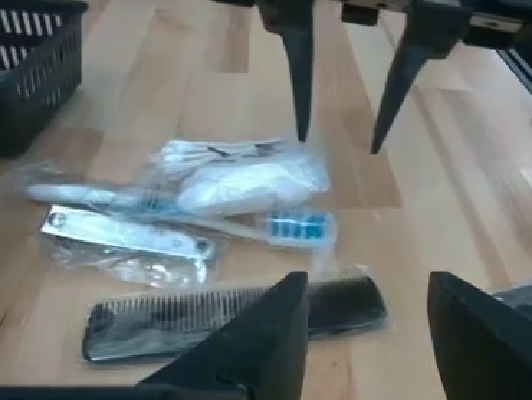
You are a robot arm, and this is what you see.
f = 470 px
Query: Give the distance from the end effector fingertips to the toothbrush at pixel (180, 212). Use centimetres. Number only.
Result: 14.2
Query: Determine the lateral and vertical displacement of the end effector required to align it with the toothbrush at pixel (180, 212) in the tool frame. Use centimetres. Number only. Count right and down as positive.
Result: [-8.4, 2.2]
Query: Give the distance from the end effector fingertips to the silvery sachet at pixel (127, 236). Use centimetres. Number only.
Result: 16.0
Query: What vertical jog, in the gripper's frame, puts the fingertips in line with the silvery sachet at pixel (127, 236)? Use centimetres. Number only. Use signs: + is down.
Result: 3.4
